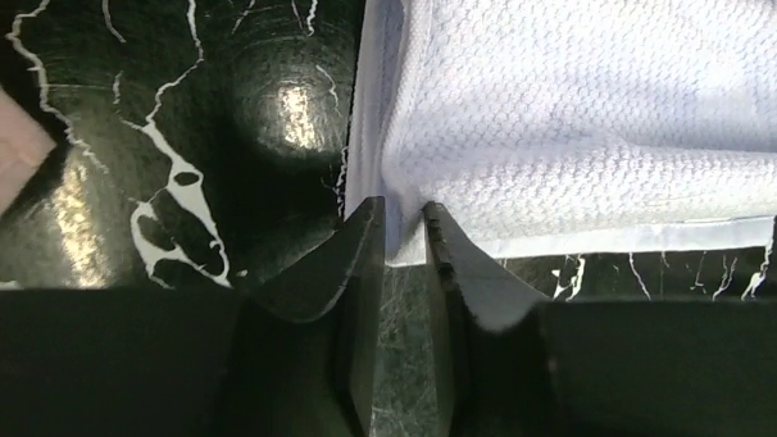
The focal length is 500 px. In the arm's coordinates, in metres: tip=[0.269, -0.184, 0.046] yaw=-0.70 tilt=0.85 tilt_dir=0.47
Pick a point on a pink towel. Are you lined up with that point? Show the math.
Pink towel: pixel (26, 144)
Going straight down, the gripper lands at: (404, 216)
Error right in the picture ≈ -0.095 m
Error up in the picture ≈ 0.022 m
Picture right, in the arm's axes = (cos(yaw), sin(yaw)) = (cos(-0.70), sin(-0.70)) = (0.765, -0.644)
Picture up, in the arm's axes = (-sin(yaw), cos(yaw)) = (0.644, 0.765)
Move = error right * picture right + error up * picture up = -0.095 * (0.765, -0.644) + 0.022 * (0.644, 0.765) = (-0.059, 0.078) m
New position = tip + move = (0.269, -0.184) + (-0.059, 0.078) = (0.210, -0.106) m
Distance to move = sqrt((-0.059)^2 + 0.078^2) = 0.098 m
Lined up (within 0.02 m)? 0.098 >= 0.02, so no
